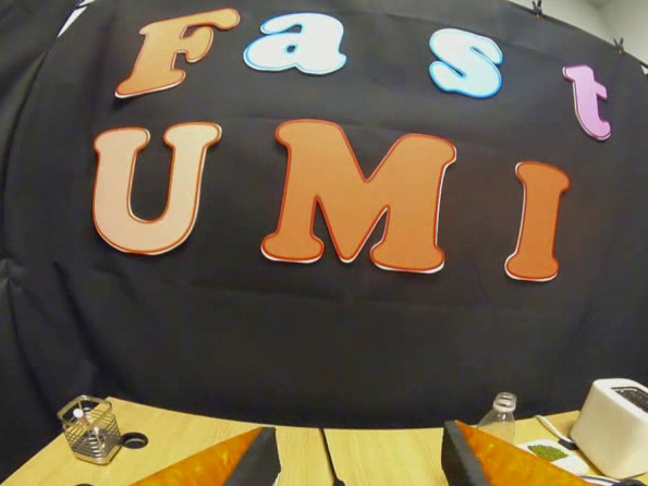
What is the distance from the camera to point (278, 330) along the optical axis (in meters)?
0.673

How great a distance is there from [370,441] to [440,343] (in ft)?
0.902

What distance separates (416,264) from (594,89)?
86.0 centimetres

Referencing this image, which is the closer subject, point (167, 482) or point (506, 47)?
point (167, 482)

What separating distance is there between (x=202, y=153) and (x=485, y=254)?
2.076 ft

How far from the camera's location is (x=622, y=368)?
0.702 m

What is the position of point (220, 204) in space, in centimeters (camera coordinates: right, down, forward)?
(-20.5, -8.9, 66.6)

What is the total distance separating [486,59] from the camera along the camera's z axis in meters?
0.711

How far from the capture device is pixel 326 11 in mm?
714

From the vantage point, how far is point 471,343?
2.223 ft

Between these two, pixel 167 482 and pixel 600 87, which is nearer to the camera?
pixel 167 482

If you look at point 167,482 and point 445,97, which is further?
point 445,97

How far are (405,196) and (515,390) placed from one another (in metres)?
0.596

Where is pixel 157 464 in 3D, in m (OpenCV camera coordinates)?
(-0.281, 0.393, 0.405)

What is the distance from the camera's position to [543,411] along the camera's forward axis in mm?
699

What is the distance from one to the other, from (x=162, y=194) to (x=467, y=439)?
0.716 meters

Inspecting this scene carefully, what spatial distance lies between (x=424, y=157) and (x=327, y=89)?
0.876 feet

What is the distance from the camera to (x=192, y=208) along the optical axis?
2.174 ft

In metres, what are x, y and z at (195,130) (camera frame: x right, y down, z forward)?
(-0.275, -0.275, 0.673)

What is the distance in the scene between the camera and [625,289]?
688 millimetres

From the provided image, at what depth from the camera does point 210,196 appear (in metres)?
0.666
